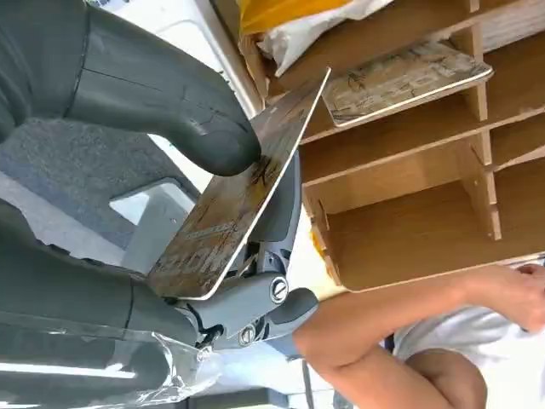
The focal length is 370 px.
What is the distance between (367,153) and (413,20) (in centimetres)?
6.7

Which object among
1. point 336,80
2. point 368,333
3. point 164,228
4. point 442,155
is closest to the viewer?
point 336,80

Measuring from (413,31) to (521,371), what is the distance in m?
0.656

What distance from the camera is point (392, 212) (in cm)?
26.2

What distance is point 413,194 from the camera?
264 mm

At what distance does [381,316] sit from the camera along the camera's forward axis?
552 mm

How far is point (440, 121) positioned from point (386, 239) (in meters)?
0.086

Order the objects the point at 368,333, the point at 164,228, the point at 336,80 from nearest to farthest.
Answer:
1. the point at 336,80
2. the point at 368,333
3. the point at 164,228

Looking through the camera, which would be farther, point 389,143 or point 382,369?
point 382,369

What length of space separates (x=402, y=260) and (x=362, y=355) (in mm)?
382

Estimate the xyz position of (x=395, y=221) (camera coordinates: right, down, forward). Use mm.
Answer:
(84, 11, 258)

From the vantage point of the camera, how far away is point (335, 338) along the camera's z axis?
0.558m

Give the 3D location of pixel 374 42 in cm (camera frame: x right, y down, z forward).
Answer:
(4.9, -7.8, 18.1)

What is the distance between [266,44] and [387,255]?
151mm

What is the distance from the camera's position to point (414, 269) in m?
0.237

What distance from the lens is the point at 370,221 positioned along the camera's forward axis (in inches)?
10.40

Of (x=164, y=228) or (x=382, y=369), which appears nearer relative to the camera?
(x=382, y=369)

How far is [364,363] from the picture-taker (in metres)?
0.563

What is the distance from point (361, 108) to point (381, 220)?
13.7 centimetres

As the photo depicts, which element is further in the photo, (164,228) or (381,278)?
(164,228)

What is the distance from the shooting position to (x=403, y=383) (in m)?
0.561

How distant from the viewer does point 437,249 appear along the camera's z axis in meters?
0.239

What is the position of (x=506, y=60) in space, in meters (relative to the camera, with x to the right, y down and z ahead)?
(0.127, -0.079, 0.209)
